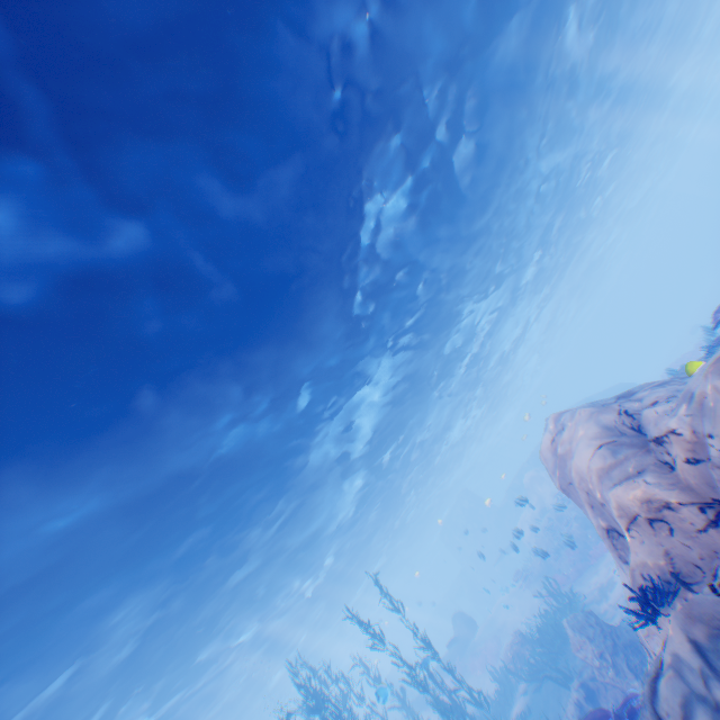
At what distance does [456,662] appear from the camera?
26.5 meters

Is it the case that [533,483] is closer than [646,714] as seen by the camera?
No

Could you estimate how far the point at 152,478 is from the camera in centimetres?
997

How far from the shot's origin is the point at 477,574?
43.5 m

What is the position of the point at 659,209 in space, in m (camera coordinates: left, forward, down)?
(-57.05, 68.50, -28.58)

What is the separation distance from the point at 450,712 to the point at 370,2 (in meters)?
21.4

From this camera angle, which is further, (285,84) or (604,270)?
(604,270)

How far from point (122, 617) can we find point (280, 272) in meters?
12.6

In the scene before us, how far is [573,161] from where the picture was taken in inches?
847

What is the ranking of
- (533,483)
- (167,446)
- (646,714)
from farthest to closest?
1. (533,483)
2. (167,446)
3. (646,714)

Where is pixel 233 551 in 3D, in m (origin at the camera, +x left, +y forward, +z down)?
(5.38, 15.30, 8.15)

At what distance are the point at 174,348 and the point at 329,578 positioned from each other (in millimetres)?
26828

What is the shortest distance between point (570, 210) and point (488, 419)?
27.0 m

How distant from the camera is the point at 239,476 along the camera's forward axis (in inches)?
507

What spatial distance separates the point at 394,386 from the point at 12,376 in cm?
1488

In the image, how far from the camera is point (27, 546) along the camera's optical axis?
8.25 meters

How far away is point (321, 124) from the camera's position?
27.3ft

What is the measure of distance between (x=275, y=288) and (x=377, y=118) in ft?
17.0

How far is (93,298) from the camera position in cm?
672

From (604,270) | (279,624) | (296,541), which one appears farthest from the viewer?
(604,270)

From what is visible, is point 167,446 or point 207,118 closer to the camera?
point 207,118

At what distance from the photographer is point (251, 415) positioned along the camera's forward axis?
11695 mm

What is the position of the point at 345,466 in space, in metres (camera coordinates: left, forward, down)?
(0.76, 19.56, 5.78)
